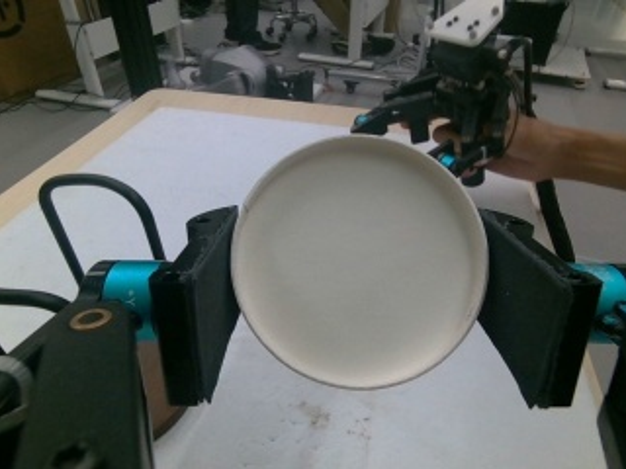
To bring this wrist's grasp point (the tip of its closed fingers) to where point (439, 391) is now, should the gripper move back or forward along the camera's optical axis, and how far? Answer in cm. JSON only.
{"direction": "forward", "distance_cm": 16.4}

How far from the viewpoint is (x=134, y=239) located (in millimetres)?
389

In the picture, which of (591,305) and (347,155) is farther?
(347,155)

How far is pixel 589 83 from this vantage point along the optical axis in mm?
2542

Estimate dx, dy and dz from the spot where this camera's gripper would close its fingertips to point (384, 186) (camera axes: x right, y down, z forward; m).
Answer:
(0.005, -0.018, -0.022)

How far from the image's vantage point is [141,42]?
124.1 cm

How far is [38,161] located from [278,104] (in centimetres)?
142.9

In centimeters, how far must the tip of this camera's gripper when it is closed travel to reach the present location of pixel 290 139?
46.1

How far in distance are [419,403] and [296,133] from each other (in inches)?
15.51

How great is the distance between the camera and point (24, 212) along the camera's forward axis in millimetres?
418

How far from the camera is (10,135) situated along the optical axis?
72.13 inches

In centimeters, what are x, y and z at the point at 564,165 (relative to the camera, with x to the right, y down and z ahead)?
(22.5, -6.2, 37.5)

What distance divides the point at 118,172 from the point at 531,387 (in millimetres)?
488

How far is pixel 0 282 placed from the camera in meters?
0.343

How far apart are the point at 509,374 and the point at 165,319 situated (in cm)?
28.2

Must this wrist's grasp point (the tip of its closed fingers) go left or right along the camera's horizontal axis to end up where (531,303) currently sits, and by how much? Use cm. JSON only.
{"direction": "right", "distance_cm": 2.7}

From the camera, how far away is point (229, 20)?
281.8 centimetres

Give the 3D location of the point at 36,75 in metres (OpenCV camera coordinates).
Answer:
(-1.377, -0.794, 2.110)

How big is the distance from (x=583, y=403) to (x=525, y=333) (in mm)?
260

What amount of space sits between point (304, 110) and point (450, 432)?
19.88 inches

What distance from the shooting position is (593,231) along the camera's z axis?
138.8cm

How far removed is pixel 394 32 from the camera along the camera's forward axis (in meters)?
2.874

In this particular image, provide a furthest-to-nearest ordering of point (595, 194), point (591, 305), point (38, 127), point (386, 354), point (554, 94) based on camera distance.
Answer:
point (554, 94), point (38, 127), point (595, 194), point (386, 354), point (591, 305)

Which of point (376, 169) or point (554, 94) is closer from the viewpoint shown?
point (376, 169)

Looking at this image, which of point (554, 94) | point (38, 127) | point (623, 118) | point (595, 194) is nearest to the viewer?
point (595, 194)

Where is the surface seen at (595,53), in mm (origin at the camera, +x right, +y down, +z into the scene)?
(2047, -1311, 3027)

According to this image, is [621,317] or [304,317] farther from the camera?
[304,317]
